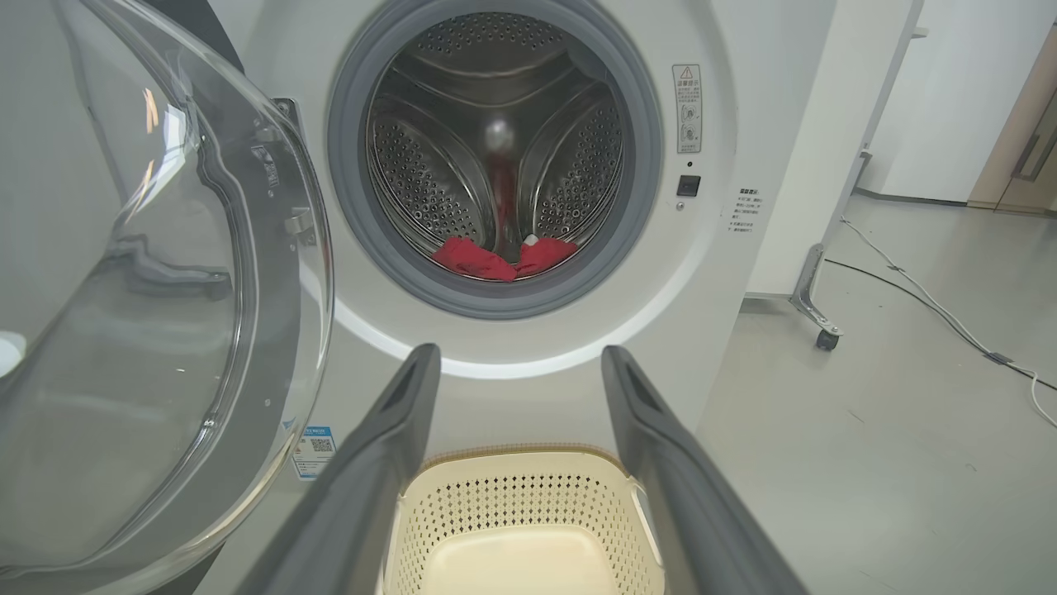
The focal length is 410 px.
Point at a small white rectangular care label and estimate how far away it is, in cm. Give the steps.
Location: (684, 71)
Opposite edges: (686, 65), (691, 152)
Size in the image = √((691 - 686)² + (152 - 65)²) = 87 px
True size ≈ 7.9 cm
Distance from the camera = focal length × true size / size in the image = 410 × 7.9 / 87 = 37.2 cm
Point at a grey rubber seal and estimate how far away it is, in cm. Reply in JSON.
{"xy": [475, 298], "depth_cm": 46.6}
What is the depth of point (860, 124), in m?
0.925
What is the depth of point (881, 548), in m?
0.548
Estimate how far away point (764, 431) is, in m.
0.746
